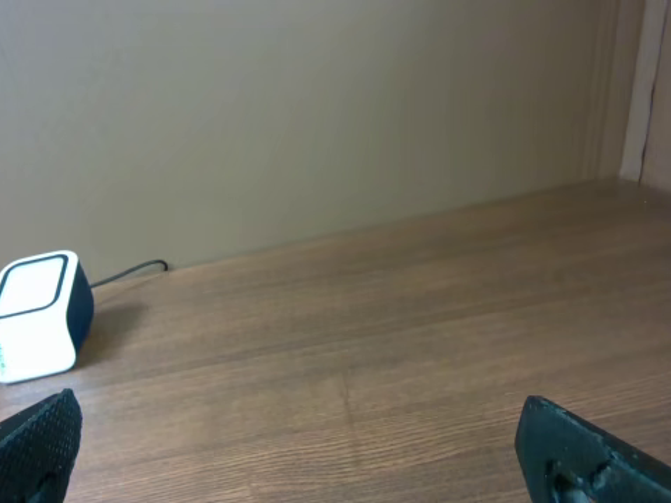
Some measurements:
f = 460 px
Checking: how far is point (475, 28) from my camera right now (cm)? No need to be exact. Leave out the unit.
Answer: 56
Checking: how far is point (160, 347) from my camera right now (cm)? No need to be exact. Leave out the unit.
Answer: 45
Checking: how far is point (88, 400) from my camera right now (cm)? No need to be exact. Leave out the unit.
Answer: 39
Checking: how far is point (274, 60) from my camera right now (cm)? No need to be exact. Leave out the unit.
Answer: 53
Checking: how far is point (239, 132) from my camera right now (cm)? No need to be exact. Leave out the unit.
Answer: 56
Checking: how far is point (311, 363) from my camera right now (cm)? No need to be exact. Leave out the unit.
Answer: 40
